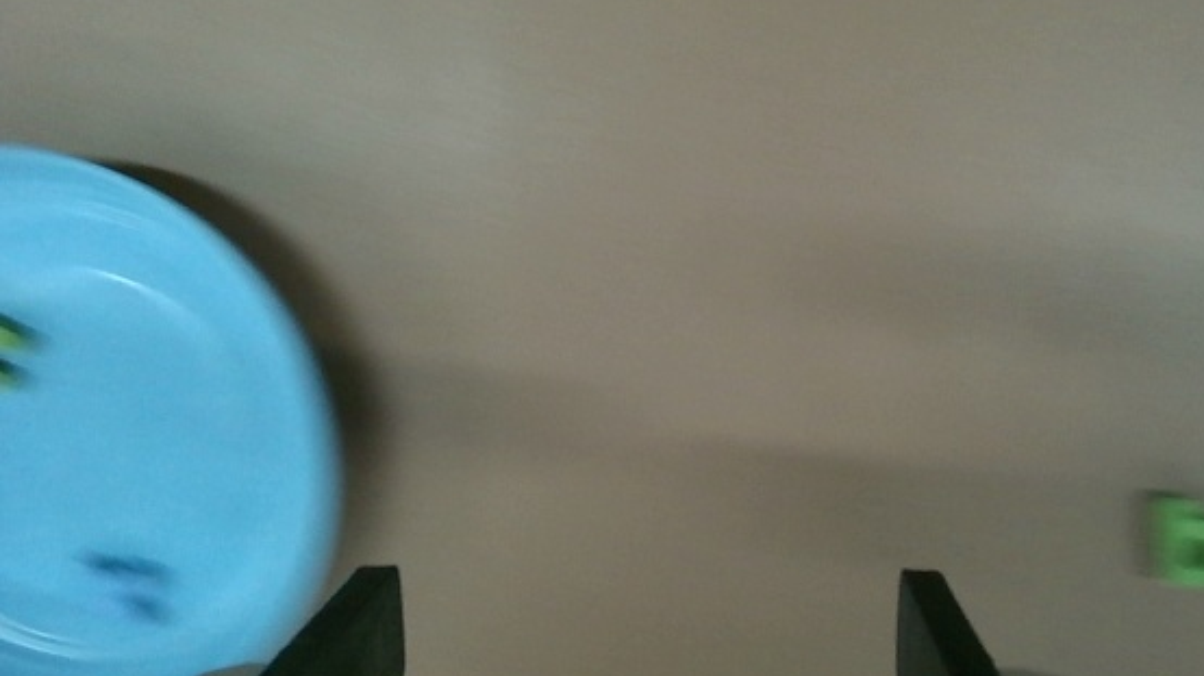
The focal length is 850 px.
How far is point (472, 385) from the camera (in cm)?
29.1
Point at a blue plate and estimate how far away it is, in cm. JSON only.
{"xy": [155, 420], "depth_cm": 29.1}
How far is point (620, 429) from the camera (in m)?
0.292
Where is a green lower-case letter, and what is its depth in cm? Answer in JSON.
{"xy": [1189, 542], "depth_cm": 28.6}
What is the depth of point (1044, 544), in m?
0.294
